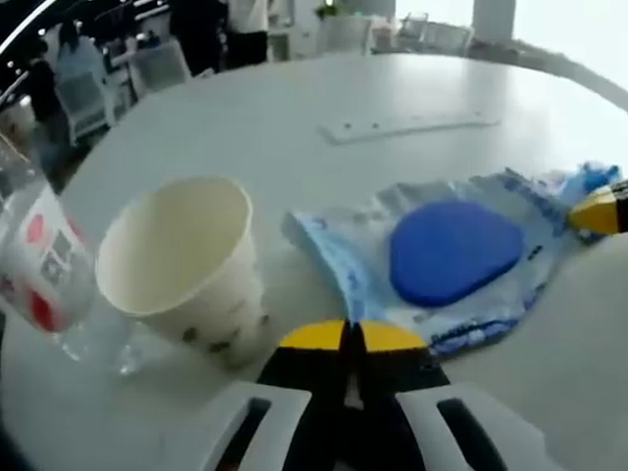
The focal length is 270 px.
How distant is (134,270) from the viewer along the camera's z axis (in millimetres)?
99

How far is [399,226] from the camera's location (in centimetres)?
17.2

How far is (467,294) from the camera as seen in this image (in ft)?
0.451

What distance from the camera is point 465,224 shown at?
0.165 metres

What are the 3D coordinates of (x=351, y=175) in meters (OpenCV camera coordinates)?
(0.035, -0.055, 0.241)

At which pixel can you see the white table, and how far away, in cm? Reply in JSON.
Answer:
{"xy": [441, 87], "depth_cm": 44.5}

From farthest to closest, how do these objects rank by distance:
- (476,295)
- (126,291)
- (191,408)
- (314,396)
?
1. (476,295)
2. (191,408)
3. (126,291)
4. (314,396)

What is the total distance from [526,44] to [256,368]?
9.152 feet

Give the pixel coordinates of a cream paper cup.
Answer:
(189, 265)

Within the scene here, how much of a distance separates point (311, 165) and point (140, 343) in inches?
8.53

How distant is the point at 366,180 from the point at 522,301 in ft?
0.539

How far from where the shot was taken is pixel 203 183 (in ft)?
0.376

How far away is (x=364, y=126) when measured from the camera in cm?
31.4

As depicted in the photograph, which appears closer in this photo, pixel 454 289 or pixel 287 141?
pixel 454 289

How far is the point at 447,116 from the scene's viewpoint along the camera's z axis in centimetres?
33.2

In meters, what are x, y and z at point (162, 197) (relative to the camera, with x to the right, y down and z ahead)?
(-0.074, -0.016, 0.114)

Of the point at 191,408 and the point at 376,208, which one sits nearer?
the point at 191,408

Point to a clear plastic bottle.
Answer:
(19, 239)

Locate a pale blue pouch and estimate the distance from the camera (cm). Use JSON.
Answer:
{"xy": [350, 244], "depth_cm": 16.7}

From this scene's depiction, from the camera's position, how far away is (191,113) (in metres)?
0.423

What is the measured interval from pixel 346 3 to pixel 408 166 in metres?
5.946
